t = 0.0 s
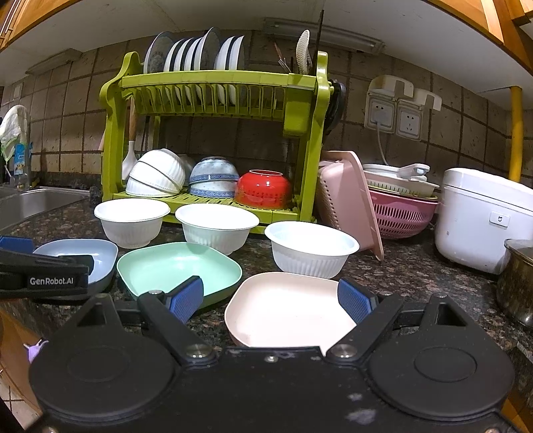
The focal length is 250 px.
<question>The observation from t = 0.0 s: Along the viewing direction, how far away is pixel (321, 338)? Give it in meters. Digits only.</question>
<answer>0.208</answer>
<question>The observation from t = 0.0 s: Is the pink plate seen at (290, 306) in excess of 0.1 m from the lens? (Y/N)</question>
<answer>Y</answer>
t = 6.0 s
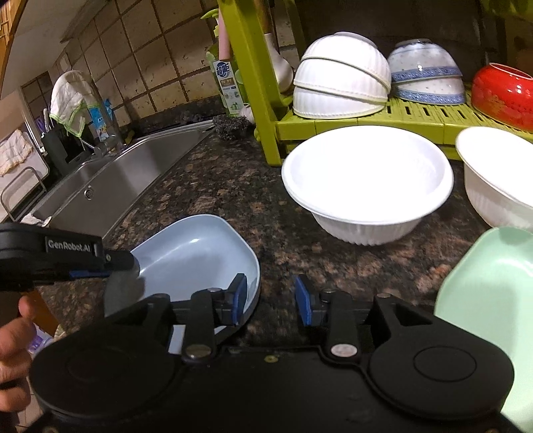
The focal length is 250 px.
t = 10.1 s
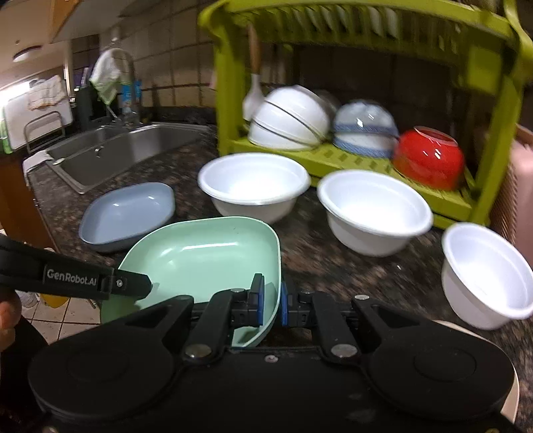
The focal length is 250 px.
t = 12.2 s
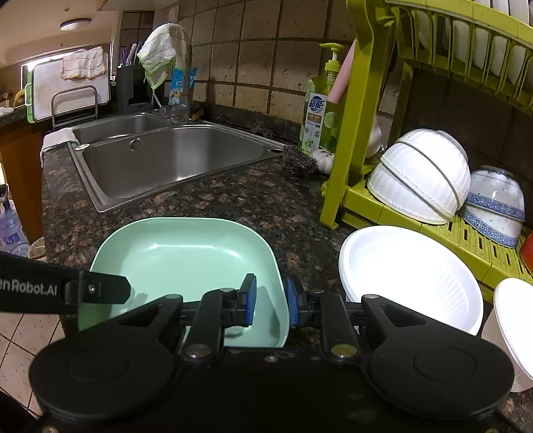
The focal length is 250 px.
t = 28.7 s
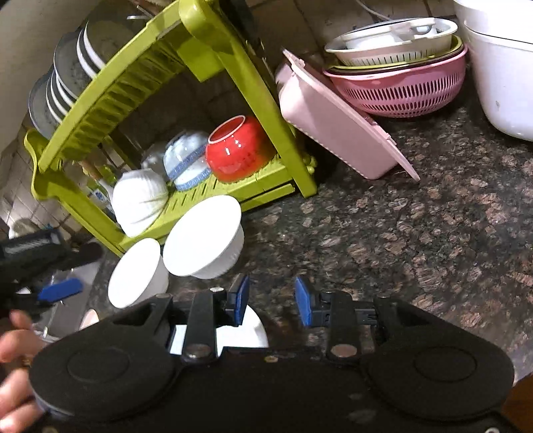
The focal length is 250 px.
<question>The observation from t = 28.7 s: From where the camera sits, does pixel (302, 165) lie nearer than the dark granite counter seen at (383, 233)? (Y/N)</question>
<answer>N</answer>
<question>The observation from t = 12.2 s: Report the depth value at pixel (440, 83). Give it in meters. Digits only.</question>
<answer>0.355</answer>
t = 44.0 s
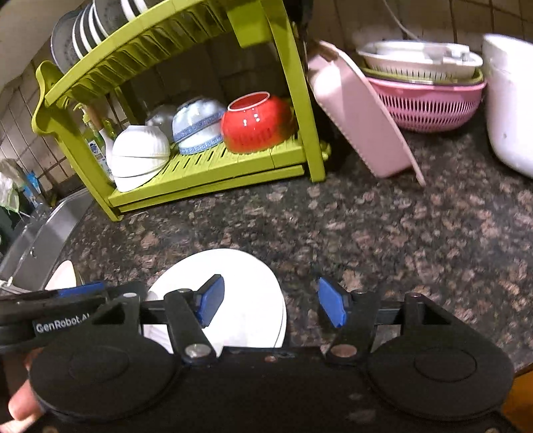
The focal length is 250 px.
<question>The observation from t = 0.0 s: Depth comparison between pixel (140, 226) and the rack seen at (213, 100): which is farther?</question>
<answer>rack seen at (213, 100)</answer>
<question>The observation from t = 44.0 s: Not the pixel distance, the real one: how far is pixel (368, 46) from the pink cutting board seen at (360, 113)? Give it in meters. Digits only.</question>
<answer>0.252</answer>
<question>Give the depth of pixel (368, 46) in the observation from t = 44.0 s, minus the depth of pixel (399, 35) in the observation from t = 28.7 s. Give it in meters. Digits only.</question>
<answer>0.128</answer>
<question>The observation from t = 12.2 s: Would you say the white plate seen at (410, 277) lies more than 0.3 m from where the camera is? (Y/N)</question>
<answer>N</answer>
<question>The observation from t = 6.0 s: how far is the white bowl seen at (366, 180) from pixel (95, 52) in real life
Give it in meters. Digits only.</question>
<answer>1.002</answer>
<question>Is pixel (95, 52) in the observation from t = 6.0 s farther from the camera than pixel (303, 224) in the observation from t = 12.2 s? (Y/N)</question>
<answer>Y</answer>
